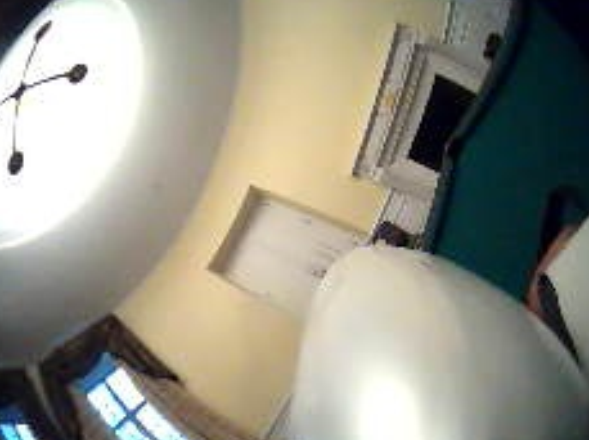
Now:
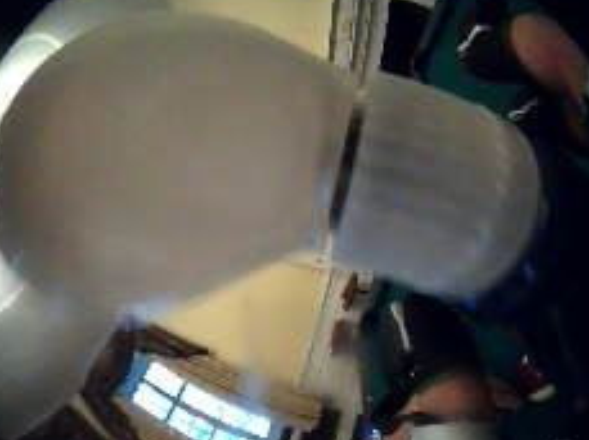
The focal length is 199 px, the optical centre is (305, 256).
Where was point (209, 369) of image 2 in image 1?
[174, 397]
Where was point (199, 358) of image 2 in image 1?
[167, 383]
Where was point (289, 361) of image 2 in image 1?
[259, 414]
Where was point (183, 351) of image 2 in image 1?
[153, 369]
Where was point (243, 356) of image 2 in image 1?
[213, 395]
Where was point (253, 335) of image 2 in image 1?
[229, 377]
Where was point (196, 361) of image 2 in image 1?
[163, 385]
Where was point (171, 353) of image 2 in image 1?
[139, 367]
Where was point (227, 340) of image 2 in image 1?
[202, 374]
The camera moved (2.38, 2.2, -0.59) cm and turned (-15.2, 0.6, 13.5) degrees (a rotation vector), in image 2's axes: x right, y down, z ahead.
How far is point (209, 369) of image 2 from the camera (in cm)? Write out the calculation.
In image 1: (174, 397)
Lens distortion: too large to triangulate
Depth by eye ≈ 201.3 cm
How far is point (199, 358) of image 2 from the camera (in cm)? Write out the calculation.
In image 1: (167, 383)
Lens distortion: too large to triangulate
Depth by eye ≈ 207.9 cm
